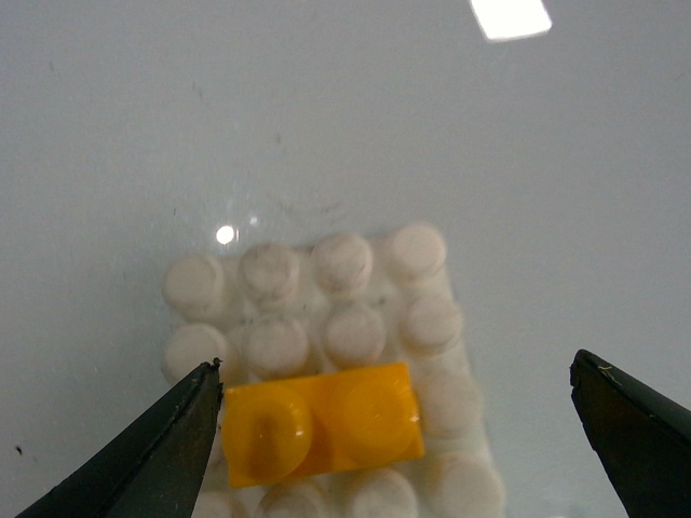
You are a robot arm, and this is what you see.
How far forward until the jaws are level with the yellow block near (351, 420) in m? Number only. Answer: 0.010
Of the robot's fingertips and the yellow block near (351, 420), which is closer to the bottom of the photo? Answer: the yellow block near (351, 420)
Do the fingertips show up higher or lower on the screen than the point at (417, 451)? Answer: higher
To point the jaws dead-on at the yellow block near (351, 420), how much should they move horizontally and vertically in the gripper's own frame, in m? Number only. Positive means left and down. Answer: 0.007, 0.035
